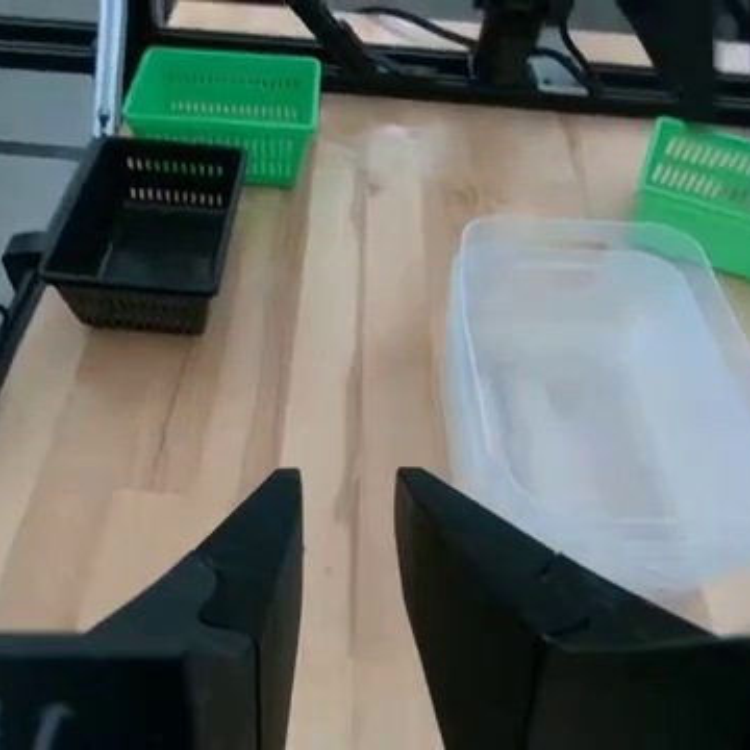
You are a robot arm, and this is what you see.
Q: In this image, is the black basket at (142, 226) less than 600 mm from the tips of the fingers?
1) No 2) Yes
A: 2) Yes
